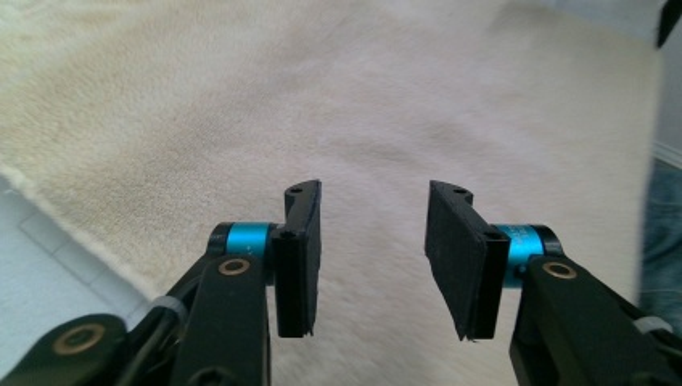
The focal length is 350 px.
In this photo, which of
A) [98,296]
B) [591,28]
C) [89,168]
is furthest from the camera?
[591,28]

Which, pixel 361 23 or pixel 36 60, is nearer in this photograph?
pixel 36 60

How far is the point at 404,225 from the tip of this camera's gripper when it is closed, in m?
0.06

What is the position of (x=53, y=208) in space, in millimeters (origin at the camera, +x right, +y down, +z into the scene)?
(-133, 7, 160)

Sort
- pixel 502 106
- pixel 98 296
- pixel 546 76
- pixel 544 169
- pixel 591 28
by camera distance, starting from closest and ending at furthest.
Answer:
pixel 98 296 < pixel 544 169 < pixel 502 106 < pixel 546 76 < pixel 591 28

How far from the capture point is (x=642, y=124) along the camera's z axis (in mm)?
227

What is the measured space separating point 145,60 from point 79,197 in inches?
4.03

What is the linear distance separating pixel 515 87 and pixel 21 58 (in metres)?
0.31

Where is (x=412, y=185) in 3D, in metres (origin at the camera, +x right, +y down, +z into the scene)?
(0.038, -0.004, 0.185)

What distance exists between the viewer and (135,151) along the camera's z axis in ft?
0.59

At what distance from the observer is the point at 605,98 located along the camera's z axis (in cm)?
23.9

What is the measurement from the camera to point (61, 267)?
146 mm

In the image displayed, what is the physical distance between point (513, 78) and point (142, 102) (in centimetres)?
24.1

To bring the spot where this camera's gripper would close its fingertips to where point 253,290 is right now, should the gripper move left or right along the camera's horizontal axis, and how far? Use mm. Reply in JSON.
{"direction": "left", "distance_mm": 25}

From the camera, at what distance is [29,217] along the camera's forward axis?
0.16 meters

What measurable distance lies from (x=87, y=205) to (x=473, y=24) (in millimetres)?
287

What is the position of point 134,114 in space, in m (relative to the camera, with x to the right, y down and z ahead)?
(-0.116, -0.044, 0.195)

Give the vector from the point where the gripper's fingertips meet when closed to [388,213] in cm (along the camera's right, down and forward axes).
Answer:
(1.4, 0.2, 6.1)

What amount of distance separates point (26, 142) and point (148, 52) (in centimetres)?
8.8

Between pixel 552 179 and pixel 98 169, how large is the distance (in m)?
0.24

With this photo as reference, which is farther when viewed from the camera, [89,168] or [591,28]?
[591,28]

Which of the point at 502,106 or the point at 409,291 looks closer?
the point at 409,291

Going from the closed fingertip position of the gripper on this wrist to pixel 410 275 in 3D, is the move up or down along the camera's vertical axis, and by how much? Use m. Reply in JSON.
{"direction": "down", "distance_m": 0.030}

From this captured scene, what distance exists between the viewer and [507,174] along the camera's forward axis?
0.639 feet

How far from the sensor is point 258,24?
0.821 ft

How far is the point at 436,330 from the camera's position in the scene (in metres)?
0.14

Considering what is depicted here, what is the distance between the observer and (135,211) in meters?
0.16
